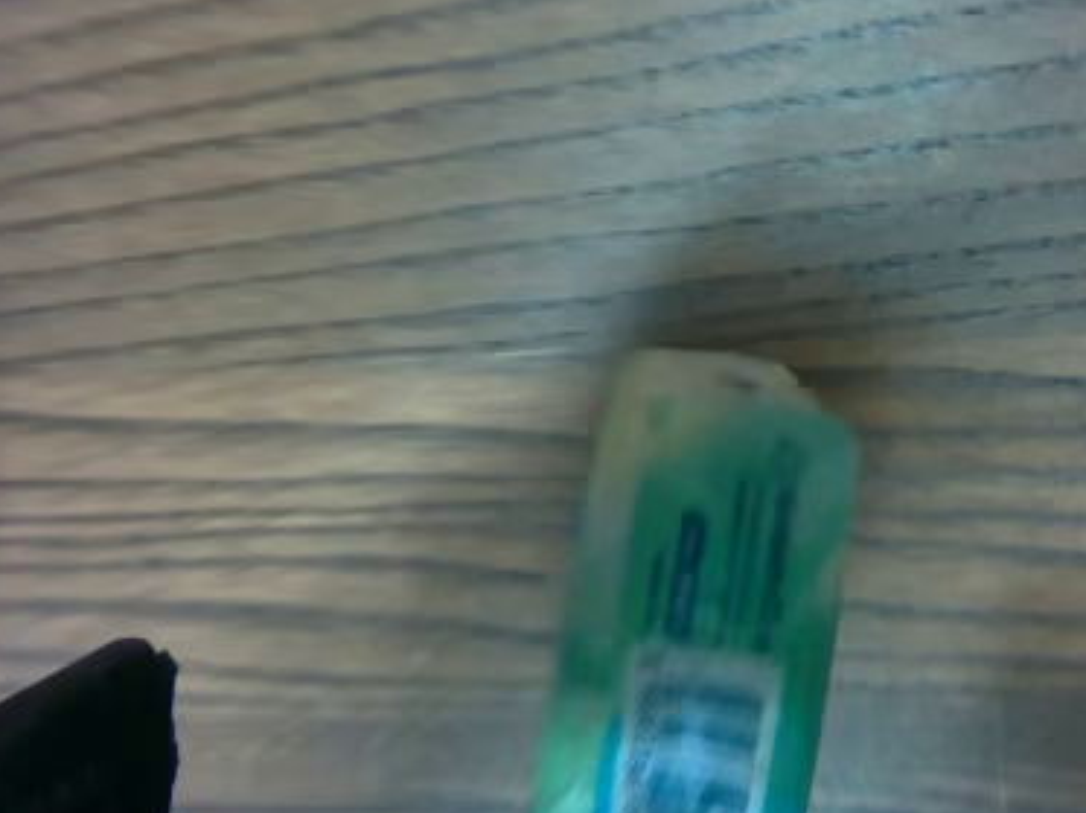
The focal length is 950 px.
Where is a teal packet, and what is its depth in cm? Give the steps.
Pixel: (676, 756)
Edges: (569, 604), (830, 651)
Span in the image = √((830 - 569)² + (651 - 604)²) = 265 px
Actual span ≈ 2.8 cm
Distance from the camera = focal length · actual span / span in the image = 950 · 2.8 / 265 = 10.0 cm
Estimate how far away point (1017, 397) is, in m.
0.140
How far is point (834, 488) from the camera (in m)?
0.098
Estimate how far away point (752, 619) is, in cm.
9.6
